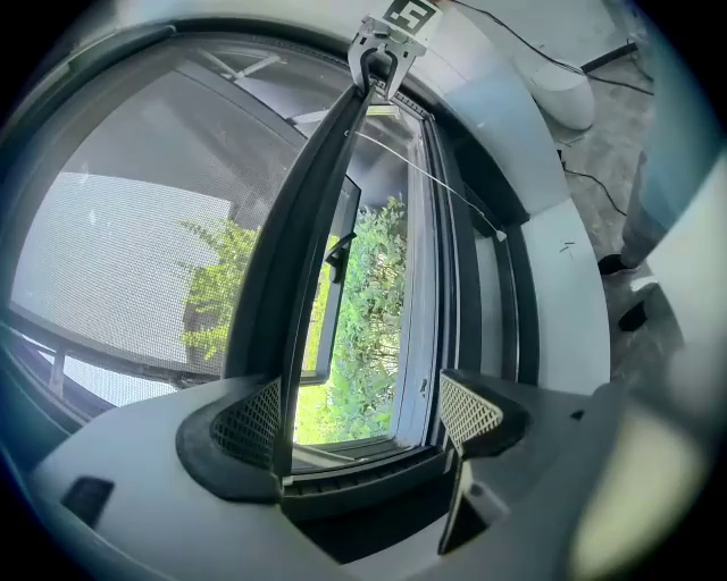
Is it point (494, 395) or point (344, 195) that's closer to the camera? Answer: point (494, 395)
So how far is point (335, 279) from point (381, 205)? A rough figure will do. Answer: 0.36 m
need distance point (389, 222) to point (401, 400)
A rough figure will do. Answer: 0.55 m
